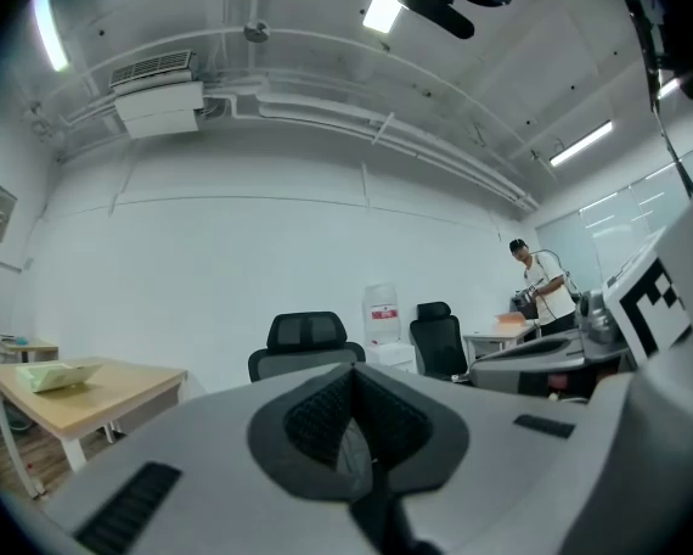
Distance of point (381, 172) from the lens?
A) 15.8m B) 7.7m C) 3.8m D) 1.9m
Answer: D
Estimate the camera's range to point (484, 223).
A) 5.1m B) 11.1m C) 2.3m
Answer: C
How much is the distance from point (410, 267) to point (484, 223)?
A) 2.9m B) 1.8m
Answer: B
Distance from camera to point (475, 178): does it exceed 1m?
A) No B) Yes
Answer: B
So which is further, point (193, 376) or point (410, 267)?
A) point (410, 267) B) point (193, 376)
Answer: A
